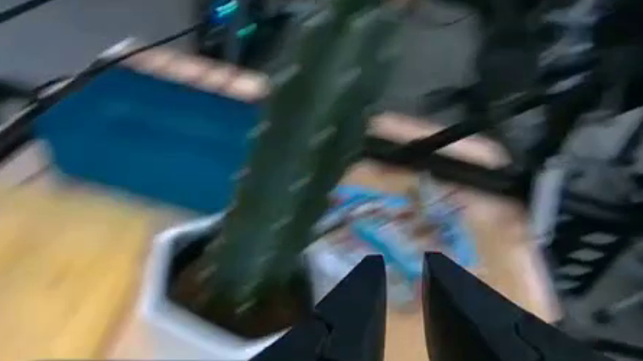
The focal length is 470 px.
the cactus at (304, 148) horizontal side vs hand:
left
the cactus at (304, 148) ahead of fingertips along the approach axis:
0.151 metres
